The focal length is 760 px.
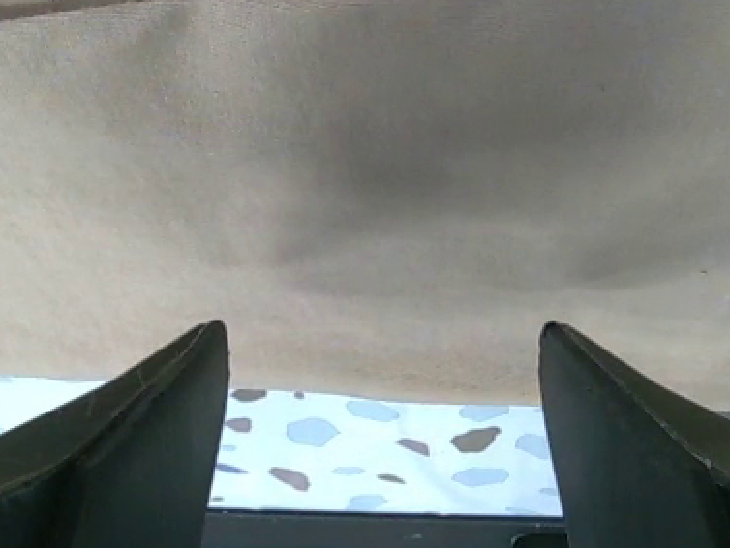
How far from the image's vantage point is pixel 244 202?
0.152 metres

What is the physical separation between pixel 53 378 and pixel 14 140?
10.1cm

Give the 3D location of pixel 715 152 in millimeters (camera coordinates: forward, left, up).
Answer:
(127, -60, 21)

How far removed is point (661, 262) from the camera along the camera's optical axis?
0.152 meters

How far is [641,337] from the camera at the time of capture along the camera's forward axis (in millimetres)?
175

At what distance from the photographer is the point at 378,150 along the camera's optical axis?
0.446 ft

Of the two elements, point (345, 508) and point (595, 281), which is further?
point (345, 508)

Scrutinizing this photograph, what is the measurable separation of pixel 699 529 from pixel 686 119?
7.3 centimetres

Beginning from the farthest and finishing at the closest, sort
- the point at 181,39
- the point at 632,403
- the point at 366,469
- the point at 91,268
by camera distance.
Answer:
the point at 366,469
the point at 91,268
the point at 181,39
the point at 632,403

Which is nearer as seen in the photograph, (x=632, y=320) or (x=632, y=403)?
(x=632, y=403)

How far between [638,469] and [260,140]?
0.084m

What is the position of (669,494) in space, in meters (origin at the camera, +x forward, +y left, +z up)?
(0.081, -0.032, -0.024)

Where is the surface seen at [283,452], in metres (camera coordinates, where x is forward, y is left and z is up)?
(0.251, 0.026, -0.058)

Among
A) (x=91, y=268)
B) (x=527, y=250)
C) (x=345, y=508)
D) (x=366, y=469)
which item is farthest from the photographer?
(x=345, y=508)

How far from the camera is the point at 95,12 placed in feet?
0.389

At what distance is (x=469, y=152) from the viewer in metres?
0.134

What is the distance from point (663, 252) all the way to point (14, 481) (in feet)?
0.402

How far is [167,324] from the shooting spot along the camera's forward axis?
7.60 inches

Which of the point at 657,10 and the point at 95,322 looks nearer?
the point at 657,10

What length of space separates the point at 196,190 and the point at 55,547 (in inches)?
3.45

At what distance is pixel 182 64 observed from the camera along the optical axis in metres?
0.125

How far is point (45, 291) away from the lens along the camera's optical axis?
0.187m
